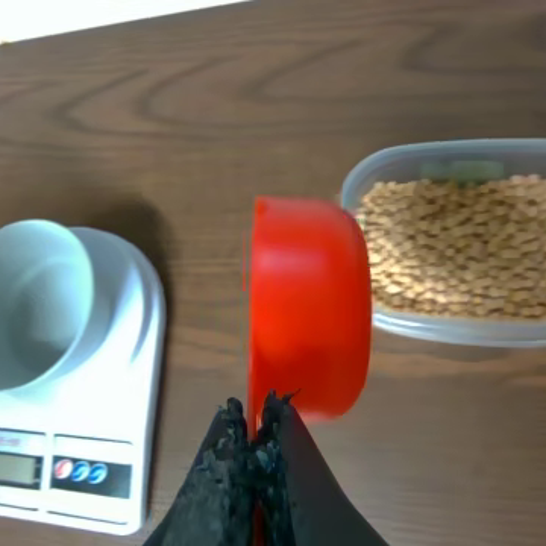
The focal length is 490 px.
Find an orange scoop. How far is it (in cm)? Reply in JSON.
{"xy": [308, 264], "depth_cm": 10.8}
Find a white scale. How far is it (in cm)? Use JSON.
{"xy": [58, 433], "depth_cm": 36.4}
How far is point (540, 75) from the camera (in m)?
0.372
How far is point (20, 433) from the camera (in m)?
0.372
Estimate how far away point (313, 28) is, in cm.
44.1
